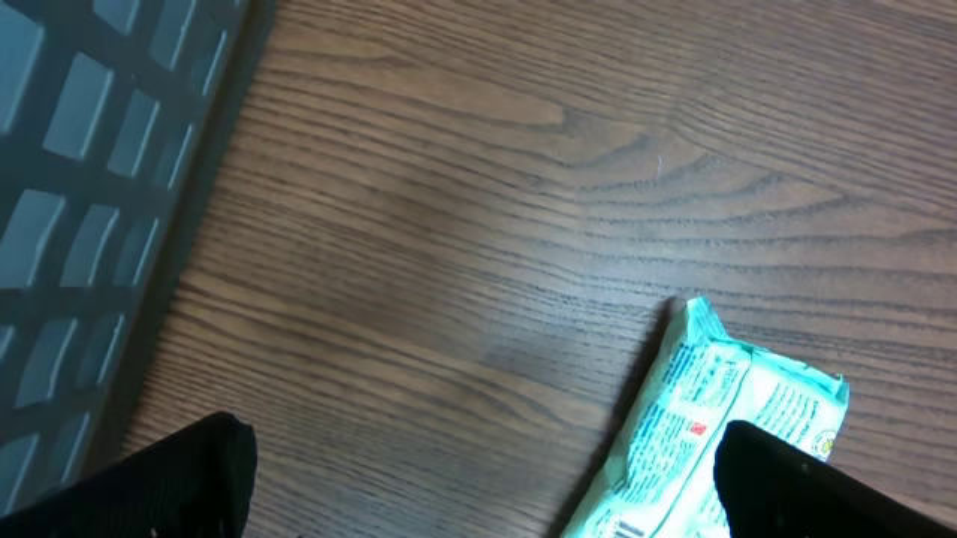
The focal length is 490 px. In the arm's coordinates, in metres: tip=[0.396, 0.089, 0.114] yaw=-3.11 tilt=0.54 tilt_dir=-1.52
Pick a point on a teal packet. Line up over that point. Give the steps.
Teal packet: pixel (719, 381)
Spot straight below the gripper: (481, 370)
Offset right in the picture ~ 0.090 m
Offset up in the picture ~ 0.000 m
Picture right, in the arm's axes = (cos(yaw), sin(yaw)) = (cos(-3.11), sin(-3.11)) = (-1.000, -0.032)
Picture up, in the arm's axes = (-sin(yaw), cos(yaw)) = (0.032, -1.000)
Move = offset right * picture right + offset up * picture up = 0.090 * (-1.000, -0.032) + 0.000 * (0.032, -1.000) = (-0.090, -0.003) m
Target = tip + move = (0.396, 0.089) + (-0.090, -0.003) = (0.306, 0.086) m
Length of the move = sqrt((-0.090)**2 + (-0.003)**2) = 0.090 m
Already lined up (within 0.02 m)? 0.090 >= 0.02, so no
